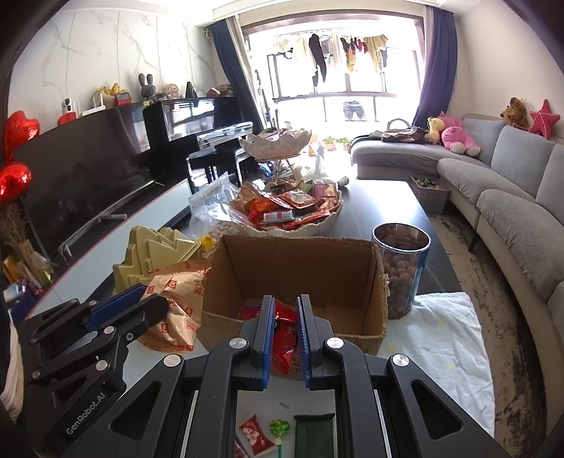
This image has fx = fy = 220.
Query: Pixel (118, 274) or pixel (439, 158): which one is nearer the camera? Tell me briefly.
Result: Between pixel (118, 274) and pixel (439, 158), the lens is nearest to pixel (118, 274).
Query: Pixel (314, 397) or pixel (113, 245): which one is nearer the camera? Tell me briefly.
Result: Between pixel (314, 397) and pixel (113, 245), the lens is nearest to pixel (314, 397).
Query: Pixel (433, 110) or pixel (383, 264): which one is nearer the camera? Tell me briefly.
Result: Between pixel (433, 110) and pixel (383, 264), the lens is nearest to pixel (383, 264).
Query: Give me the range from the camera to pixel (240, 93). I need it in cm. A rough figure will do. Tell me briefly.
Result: Seen from the camera, pixel (240, 93) lies at a depth of 214 centimetres.
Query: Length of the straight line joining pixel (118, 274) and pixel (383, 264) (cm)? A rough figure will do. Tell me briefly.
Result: Straight-line distance, pixel (118, 274) to pixel (383, 264): 42 centimetres.
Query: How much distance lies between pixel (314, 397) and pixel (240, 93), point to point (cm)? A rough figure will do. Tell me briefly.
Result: Measured in 3D, the distance from pixel (314, 397) to pixel (240, 93) is 283 centimetres.
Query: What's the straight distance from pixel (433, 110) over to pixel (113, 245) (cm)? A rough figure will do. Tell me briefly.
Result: From pixel (433, 110) to pixel (113, 245) it is 314 centimetres.
